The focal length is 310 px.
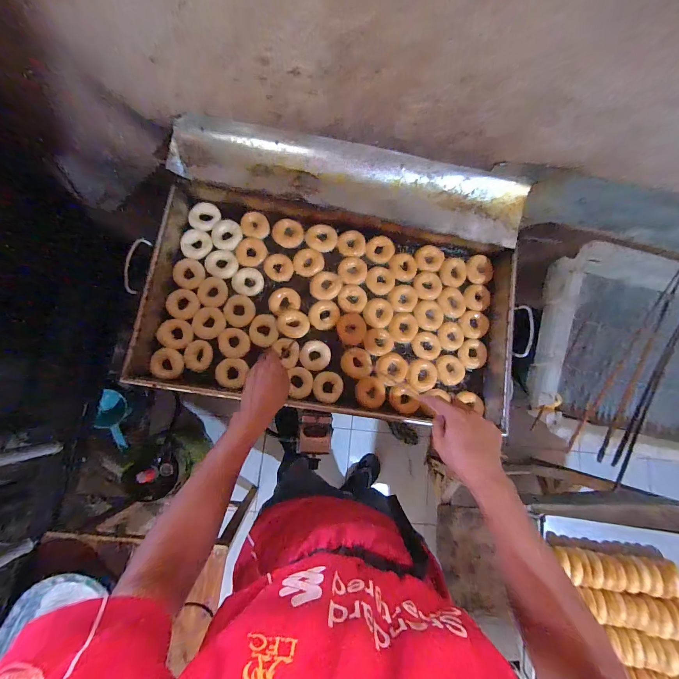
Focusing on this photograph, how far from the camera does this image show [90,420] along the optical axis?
2.860ft

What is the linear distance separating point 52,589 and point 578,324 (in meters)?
1.404

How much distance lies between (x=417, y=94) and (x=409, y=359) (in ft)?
1.774

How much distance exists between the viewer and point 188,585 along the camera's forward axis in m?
0.387

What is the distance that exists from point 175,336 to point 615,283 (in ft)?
3.772

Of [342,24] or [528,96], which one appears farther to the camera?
[528,96]

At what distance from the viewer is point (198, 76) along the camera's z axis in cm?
57.2

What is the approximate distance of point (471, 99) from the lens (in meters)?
0.558

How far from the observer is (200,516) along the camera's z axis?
1.387 ft

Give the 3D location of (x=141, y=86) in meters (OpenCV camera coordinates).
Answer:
(-0.380, -0.485, 0.597)

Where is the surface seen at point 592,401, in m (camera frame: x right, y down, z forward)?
(0.681, 0.166, 0.836)

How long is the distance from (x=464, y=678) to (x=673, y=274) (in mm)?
982

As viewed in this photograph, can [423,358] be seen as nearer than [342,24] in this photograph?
No

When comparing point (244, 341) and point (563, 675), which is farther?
point (244, 341)

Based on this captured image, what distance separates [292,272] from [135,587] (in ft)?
2.068

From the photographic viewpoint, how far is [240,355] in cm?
73.7

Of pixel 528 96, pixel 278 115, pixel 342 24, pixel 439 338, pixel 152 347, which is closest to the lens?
pixel 342 24

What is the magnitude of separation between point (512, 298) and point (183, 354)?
78.4 cm

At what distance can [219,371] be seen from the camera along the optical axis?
28.43 inches

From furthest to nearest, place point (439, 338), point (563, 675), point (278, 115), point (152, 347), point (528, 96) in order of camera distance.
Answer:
point (439, 338), point (152, 347), point (278, 115), point (528, 96), point (563, 675)

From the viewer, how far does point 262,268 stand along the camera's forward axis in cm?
77.4

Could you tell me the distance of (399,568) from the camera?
1.370ft

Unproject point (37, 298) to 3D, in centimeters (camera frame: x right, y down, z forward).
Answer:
(-66.2, -8.9, 68.1)
